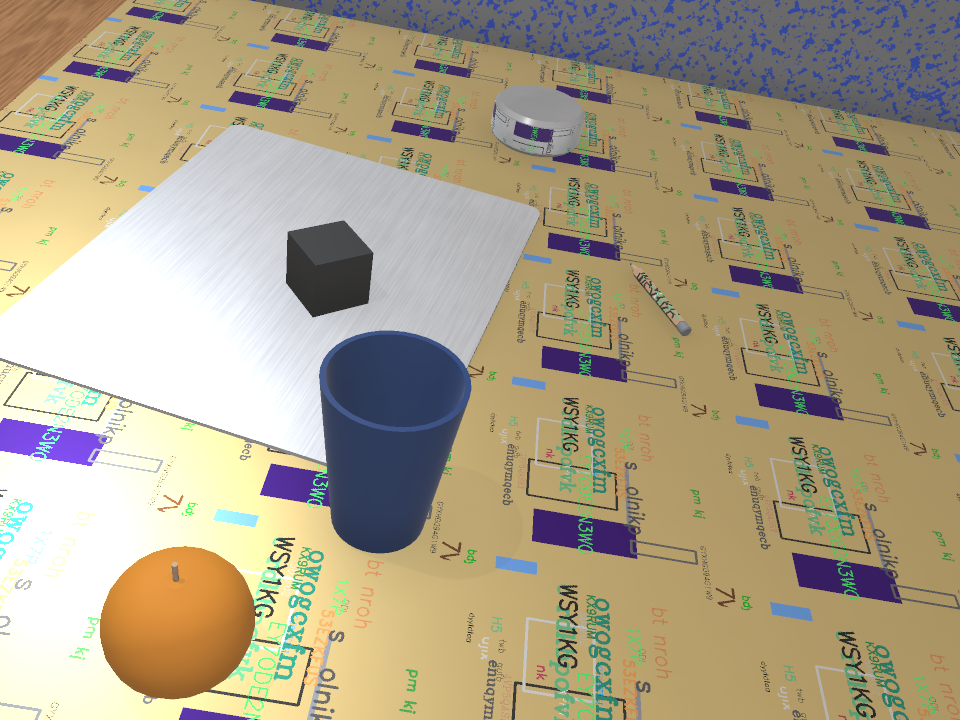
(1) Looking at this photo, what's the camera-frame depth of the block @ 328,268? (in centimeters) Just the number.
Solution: 61.2
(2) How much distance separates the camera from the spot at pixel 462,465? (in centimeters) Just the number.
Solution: 55.1
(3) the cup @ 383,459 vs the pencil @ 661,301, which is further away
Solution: pencil
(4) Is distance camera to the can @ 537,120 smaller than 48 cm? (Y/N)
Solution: N
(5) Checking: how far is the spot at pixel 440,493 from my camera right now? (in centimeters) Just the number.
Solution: 53.2
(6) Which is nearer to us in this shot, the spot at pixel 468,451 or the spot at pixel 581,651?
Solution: spot at pixel 581,651
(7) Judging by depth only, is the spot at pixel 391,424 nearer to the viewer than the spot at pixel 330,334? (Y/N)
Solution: Y
